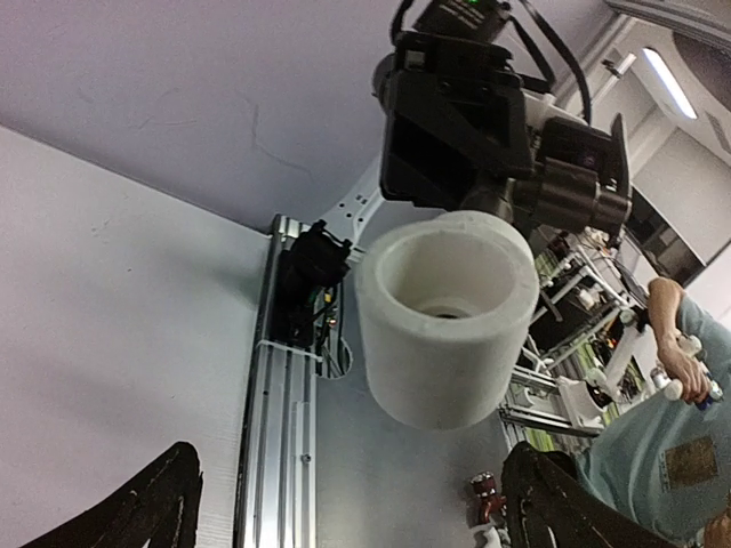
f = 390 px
### Give me the side offset to the white fitting @ (448, 284), measured from the fingertips. Give it in meters.
0.026 m right.

### Forward gap along the gripper's axis between gripper tips and the white fitting @ (448, 284) in meters?
0.033 m.

### To point my fingers straight at the white fitting @ (448, 284), up or down in my image?
Up.

